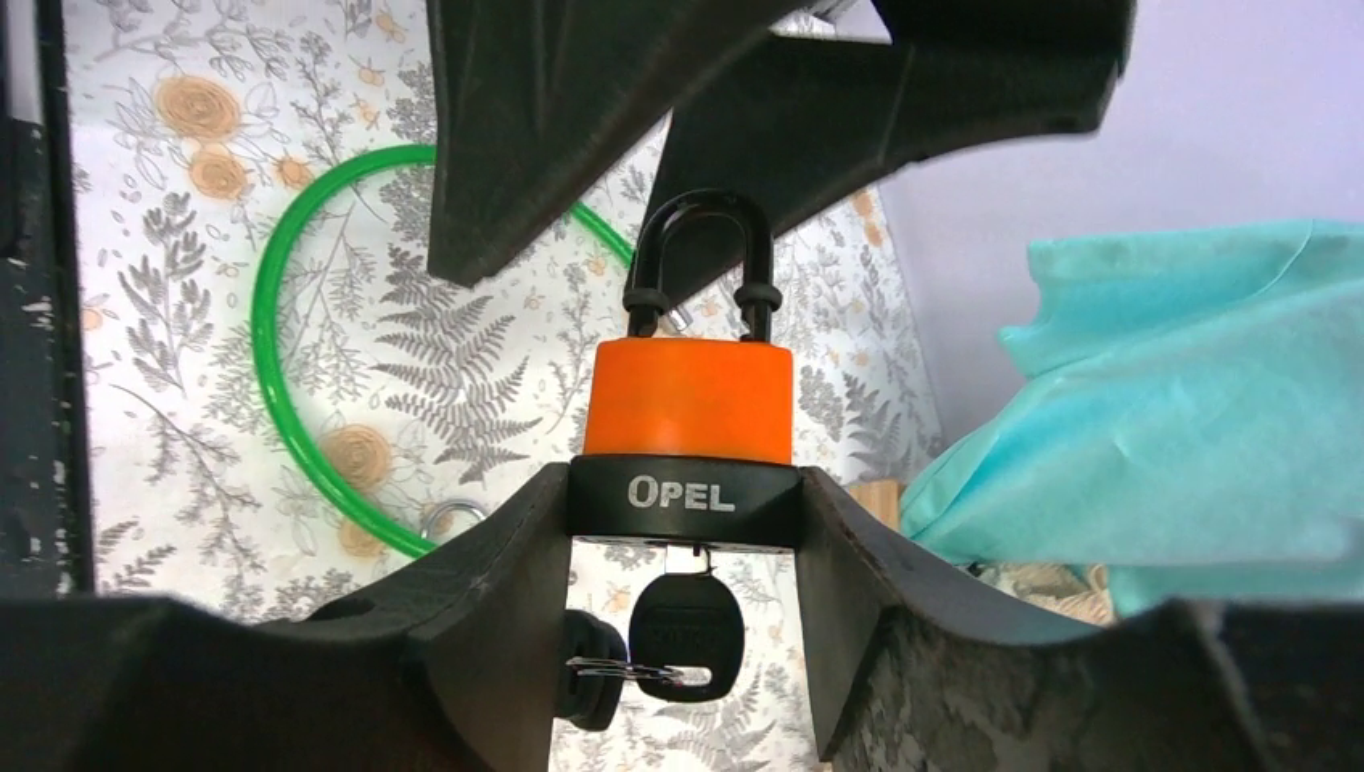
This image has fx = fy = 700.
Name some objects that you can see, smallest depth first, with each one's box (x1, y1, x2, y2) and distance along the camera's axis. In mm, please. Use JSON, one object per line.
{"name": "metal ring", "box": [566, 656, 684, 684], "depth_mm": 133}
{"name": "green tube", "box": [251, 145, 634, 556], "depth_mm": 397}
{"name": "turquoise cloth", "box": [901, 220, 1364, 614], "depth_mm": 449}

